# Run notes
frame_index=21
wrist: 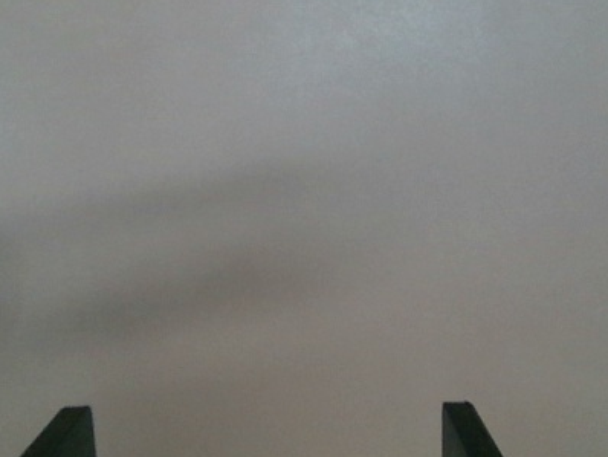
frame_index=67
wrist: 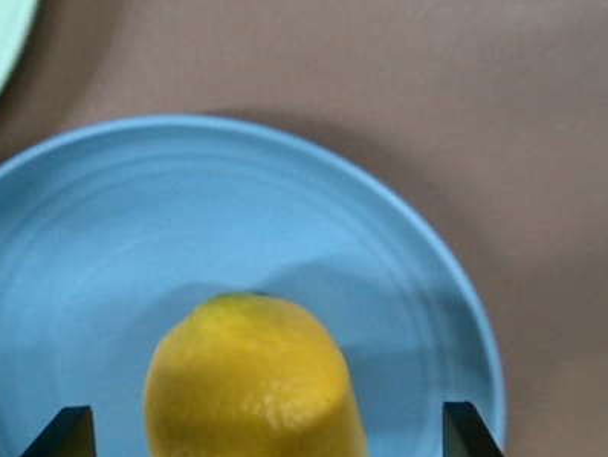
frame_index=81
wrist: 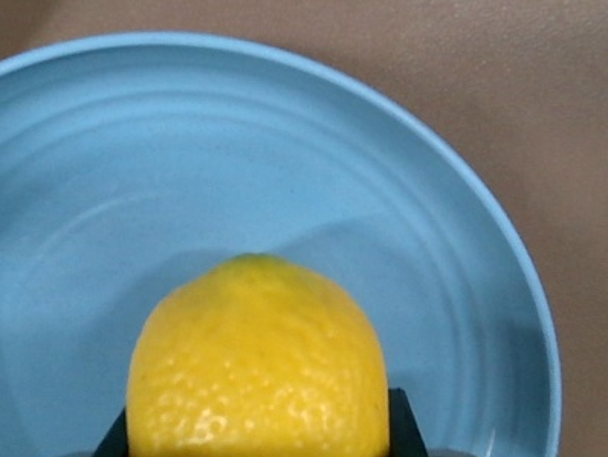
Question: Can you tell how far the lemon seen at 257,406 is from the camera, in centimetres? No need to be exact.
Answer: 11 centimetres

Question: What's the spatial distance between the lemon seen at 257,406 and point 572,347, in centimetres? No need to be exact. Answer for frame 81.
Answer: 11 centimetres

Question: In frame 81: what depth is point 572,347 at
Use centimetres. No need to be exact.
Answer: 17 centimetres

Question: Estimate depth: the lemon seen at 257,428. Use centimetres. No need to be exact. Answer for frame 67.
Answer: 14 centimetres

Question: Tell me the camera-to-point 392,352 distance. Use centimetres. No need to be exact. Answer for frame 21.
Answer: 64 centimetres

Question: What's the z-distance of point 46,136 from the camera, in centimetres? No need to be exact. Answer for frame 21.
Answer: 59 centimetres

